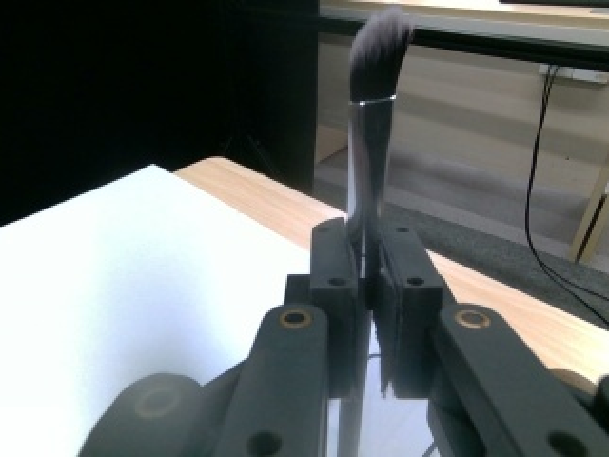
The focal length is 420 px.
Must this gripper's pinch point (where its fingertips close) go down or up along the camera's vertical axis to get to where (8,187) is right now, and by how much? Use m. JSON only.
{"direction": "up", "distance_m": 0.086}

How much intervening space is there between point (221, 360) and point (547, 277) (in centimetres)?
135.9

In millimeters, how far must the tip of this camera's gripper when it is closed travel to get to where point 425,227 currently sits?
1579

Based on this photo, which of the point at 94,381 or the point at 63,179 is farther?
the point at 63,179

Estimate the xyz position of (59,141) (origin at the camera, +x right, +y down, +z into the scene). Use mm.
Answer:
(-501, -178, 870)

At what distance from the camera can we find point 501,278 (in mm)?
1361

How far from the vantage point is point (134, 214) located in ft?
1.595

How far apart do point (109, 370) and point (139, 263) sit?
0.122 metres

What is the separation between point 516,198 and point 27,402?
61.75 inches

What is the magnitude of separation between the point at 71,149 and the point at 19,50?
0.198 m

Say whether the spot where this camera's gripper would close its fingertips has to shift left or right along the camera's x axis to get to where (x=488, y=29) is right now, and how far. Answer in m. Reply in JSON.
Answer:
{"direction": "right", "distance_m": 0.392}

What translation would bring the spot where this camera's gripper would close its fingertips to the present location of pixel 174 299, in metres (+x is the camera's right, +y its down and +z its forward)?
(-0.128, 0.056, 0.256)

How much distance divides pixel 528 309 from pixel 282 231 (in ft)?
0.865

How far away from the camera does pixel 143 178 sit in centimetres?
55.6

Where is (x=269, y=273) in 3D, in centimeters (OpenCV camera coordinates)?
(-3.2, 4.2, 38.9)

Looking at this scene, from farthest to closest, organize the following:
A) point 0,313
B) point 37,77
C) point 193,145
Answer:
point 193,145
point 37,77
point 0,313

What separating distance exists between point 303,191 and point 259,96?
0.410 metres

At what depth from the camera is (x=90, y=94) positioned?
88.7 centimetres

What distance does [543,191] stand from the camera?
1428mm

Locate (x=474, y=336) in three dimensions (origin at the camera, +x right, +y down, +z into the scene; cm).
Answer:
(2.6, 1.7, 6.3)

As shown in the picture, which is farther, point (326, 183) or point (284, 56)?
point (326, 183)

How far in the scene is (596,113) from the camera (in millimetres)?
1086

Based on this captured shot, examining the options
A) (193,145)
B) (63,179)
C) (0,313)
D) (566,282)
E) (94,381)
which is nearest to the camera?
(94,381)

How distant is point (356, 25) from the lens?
3.418 ft

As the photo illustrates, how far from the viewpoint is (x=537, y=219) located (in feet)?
4.835

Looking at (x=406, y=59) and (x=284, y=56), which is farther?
(x=406, y=59)

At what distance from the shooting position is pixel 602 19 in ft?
3.097
